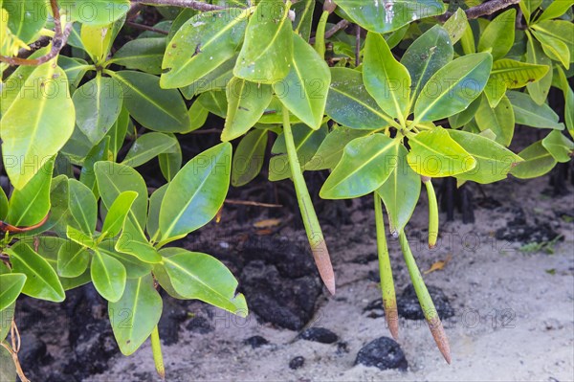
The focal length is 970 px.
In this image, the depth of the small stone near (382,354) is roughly 140.1 centimeters.
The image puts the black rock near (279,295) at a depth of 160.0 centimeters.
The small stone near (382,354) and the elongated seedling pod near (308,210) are 40.8 centimeters apart.
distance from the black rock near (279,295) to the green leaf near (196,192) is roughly 52.5 centimeters
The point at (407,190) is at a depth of 108.3 centimeters.
